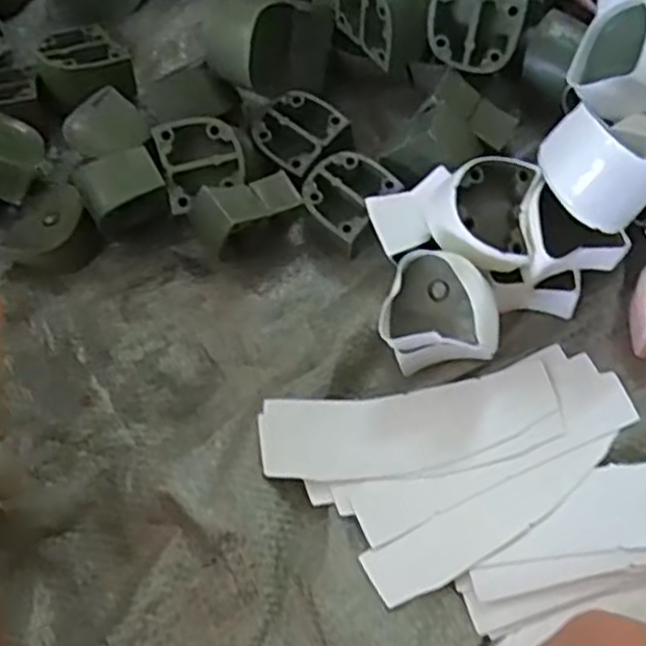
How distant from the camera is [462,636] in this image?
0.297 m

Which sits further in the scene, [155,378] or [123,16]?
[123,16]

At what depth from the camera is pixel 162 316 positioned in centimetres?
38.4

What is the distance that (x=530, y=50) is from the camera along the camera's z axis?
0.376 m

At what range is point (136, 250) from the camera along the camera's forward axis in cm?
41.0

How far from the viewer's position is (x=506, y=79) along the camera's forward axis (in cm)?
39.6

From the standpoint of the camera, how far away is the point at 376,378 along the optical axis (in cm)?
35.5

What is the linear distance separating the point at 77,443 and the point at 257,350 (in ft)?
0.302

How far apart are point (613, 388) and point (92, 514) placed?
0.245m

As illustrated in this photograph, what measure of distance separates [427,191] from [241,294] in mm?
106

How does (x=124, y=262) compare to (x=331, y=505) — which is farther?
(x=124, y=262)

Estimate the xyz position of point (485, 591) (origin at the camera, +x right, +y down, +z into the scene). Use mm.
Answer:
(70, 114, 299)

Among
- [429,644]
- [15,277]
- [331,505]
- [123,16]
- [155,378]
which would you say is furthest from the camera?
[123,16]

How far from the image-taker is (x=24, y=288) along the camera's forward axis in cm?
41.1

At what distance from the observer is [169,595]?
0.323m

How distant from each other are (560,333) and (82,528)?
238 mm

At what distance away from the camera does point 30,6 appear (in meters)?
0.478

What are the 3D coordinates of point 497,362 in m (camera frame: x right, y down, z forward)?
(0.088, 0.019, 0.347)

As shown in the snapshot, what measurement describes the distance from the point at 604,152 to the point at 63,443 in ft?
0.908

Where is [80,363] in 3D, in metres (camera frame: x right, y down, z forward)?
(-0.112, 0.020, 0.381)

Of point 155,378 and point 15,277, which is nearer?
point 155,378

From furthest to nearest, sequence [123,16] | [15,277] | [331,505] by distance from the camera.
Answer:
[123,16] → [15,277] → [331,505]

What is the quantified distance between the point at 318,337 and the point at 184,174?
0.105 metres
